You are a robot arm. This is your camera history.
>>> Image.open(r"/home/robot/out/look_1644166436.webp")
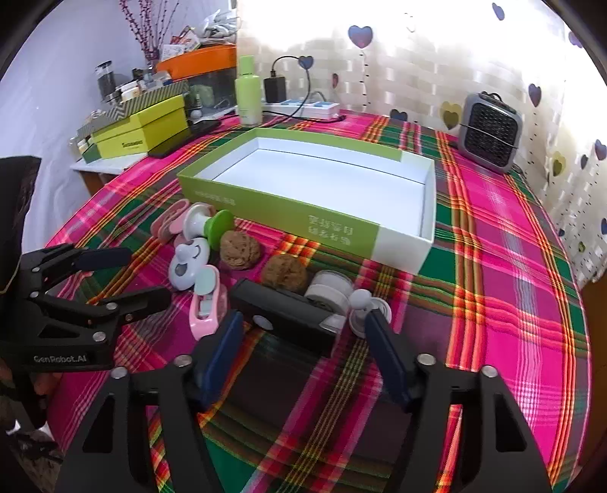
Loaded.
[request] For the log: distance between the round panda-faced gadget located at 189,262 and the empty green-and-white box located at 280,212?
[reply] It's about 7.7 cm.
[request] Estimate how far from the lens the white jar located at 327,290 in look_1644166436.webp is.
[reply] The camera is 12.7 cm from the white jar located at 327,290 in look_1644166436.webp.
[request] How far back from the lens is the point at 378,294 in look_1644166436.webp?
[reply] Looks like 14.9 cm.
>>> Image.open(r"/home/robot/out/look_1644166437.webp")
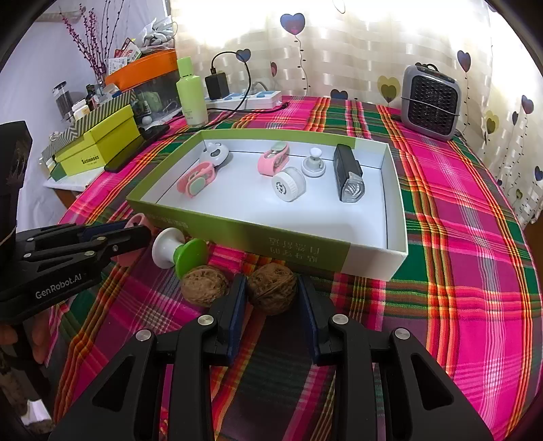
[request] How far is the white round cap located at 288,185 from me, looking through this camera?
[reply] The depth is 17.4 cm.
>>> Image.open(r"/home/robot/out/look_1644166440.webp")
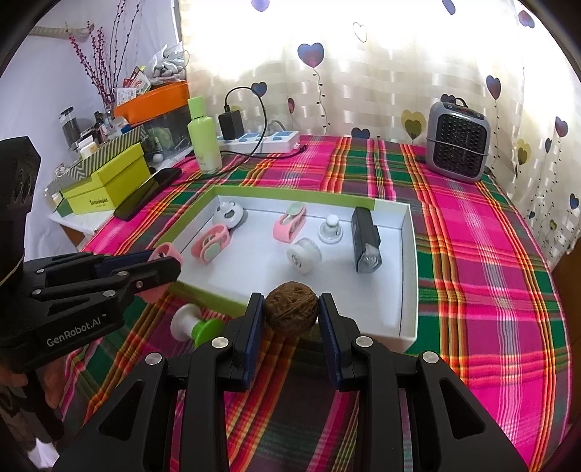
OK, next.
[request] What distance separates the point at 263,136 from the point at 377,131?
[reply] approx 27.3 cm
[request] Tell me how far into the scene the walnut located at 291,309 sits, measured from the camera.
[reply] Depth: 10.5 cm.
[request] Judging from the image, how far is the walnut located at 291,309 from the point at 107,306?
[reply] I get 9.1 cm.
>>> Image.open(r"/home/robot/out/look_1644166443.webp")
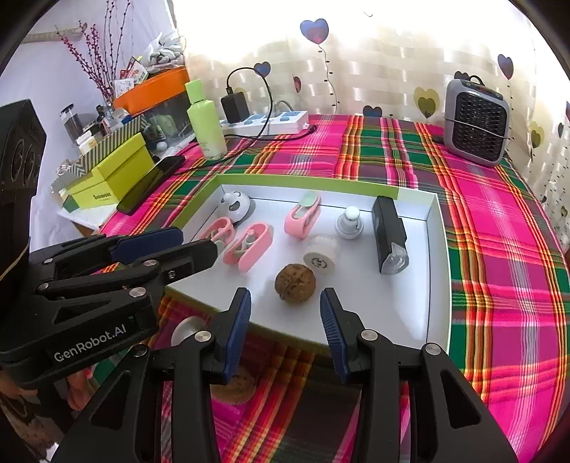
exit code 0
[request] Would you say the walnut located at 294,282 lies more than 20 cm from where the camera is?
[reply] Nope
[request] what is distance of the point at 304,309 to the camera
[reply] The point at 304,309 sits about 15.4 cm away.
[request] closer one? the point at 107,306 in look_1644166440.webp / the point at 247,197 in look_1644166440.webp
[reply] Pretty sure it's the point at 107,306 in look_1644166440.webp.
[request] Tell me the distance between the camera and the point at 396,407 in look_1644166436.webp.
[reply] About 9.9 cm from the camera.
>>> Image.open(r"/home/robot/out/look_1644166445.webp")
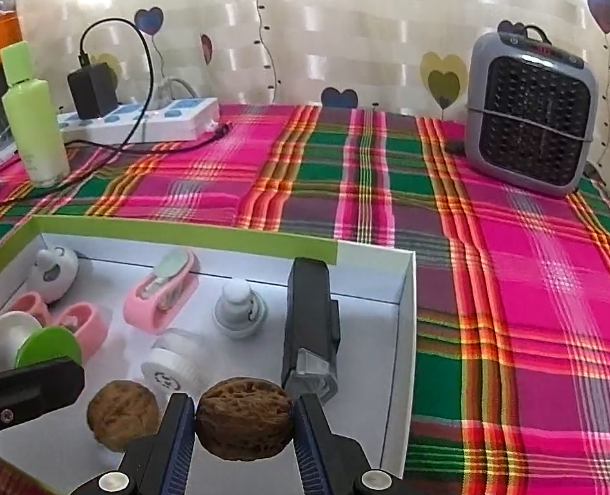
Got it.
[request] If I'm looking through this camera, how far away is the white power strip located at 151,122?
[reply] Somewhere near 38.1 cm.
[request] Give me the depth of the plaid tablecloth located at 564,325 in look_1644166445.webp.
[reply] That's 19.2 cm.
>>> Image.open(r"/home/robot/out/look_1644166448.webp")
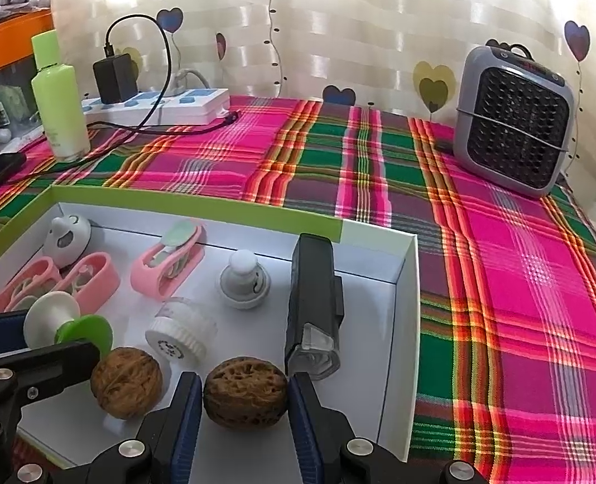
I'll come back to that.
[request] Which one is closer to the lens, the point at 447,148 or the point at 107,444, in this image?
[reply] The point at 107,444.
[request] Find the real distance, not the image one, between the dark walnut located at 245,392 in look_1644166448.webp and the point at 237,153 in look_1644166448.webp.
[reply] About 24.1 cm.
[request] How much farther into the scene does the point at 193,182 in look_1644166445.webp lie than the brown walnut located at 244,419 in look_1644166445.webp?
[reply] Just about 20.7 cm.
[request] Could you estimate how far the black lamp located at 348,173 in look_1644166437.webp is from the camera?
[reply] The black lamp located at 348,173 in look_1644166437.webp sits about 16.6 cm away.
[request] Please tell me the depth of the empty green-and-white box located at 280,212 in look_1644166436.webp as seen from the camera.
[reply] 17.7 cm from the camera.
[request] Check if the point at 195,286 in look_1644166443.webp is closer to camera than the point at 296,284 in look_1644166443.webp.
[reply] Nope
